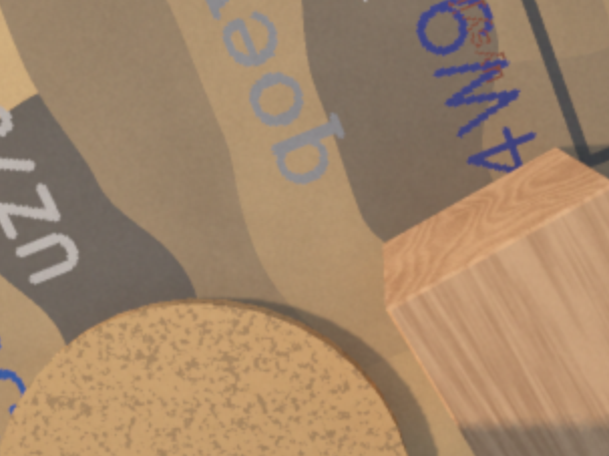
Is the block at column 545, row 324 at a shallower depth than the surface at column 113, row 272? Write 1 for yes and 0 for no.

1

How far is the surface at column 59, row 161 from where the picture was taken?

19.2 centimetres

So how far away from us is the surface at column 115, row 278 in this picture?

19.8 centimetres

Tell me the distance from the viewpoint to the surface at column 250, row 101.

18.5 centimetres

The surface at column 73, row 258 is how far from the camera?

19.8 centimetres

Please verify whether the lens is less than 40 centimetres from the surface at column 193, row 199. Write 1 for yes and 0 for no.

1

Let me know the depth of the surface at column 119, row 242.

19.6 centimetres

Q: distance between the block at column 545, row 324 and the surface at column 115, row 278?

10.6 centimetres

